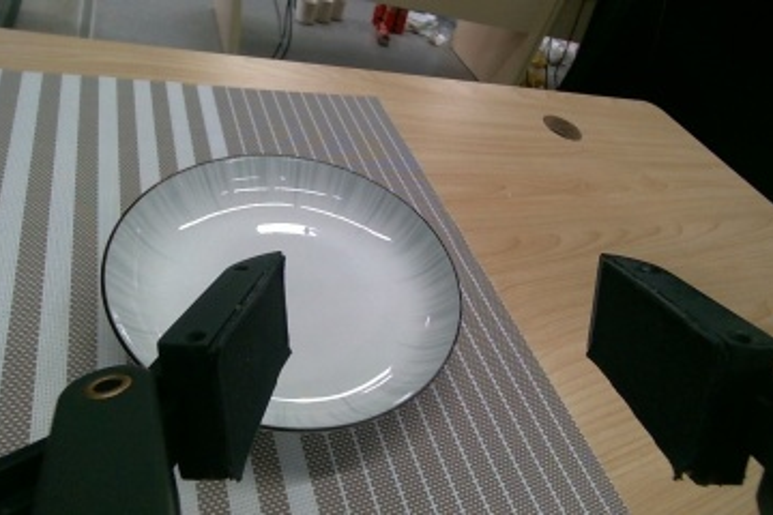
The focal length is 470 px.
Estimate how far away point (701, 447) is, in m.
0.07
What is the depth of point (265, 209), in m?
0.29
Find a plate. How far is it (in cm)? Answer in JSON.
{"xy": [374, 290], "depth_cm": 28.2}
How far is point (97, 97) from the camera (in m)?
0.33
